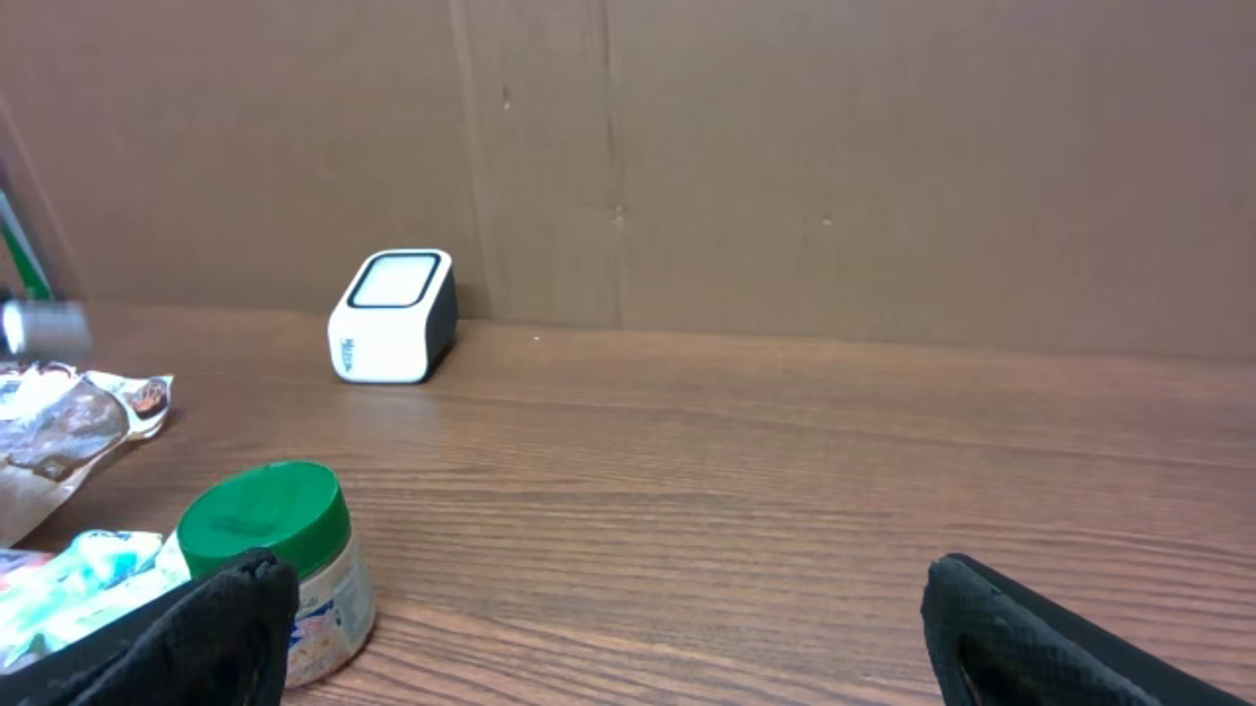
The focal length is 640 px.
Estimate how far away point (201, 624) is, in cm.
7.5
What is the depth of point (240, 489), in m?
0.291
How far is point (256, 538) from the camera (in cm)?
26.0
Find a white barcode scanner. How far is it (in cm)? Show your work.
Position in the image: (395, 316)
Opposite edges: (332, 315), (458, 315)
Apparent size = 458 - 332 = 126 px
Actual size ~ 11.3 cm
Depth = focal length * actual size / apparent size = 640 * 11.3 / 126 = 57.4 cm
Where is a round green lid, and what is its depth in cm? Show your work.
Position in the image: (277, 508)
Opposite edges: (181, 519), (348, 519)
Apparent size = 348 - 181 = 167 px
Actual size ~ 6.9 cm
Depth = focal length * actual size / apparent size = 640 * 6.9 / 167 = 26.4 cm
